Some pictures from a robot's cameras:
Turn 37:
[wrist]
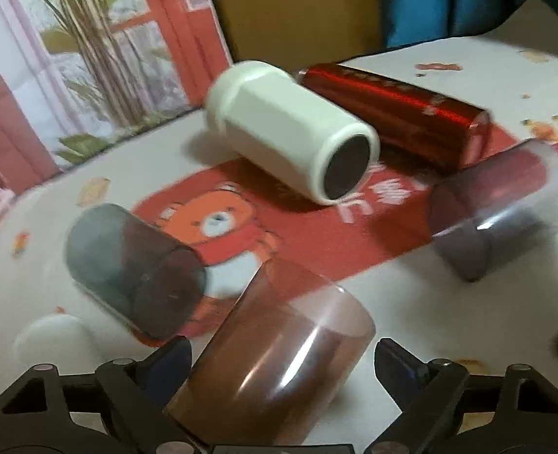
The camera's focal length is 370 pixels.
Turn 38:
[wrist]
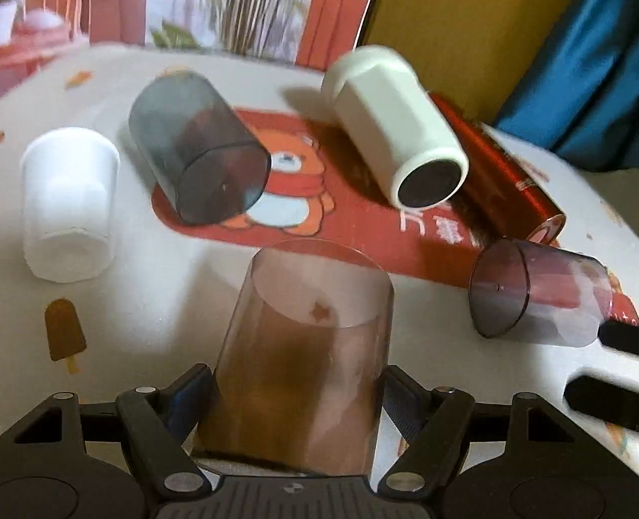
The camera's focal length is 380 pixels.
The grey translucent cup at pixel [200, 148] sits 190 mm from the camera.
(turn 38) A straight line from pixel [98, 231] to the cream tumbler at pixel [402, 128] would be 206 mm long.
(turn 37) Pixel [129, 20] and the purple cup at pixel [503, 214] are 613 mm apart.
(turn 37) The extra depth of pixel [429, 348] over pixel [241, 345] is 63 mm.
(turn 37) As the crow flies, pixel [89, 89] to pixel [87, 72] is 33 mm.
